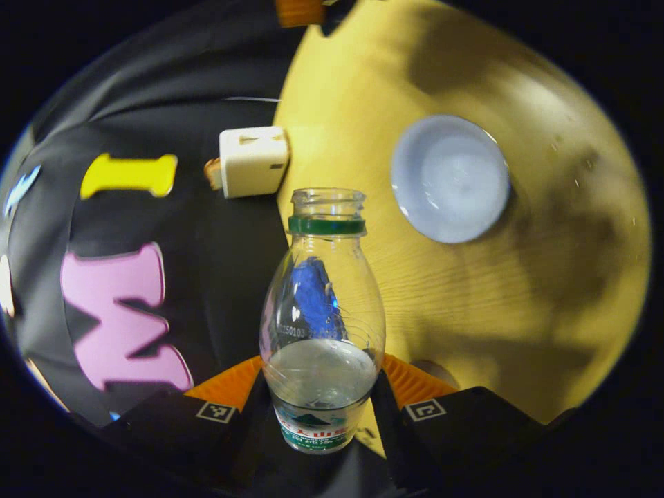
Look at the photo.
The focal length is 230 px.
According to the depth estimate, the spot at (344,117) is 10.7 inches from the camera.
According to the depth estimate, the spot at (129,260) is 13.3 inches from the camera.
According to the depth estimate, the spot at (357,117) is 9.8 inches from the camera.
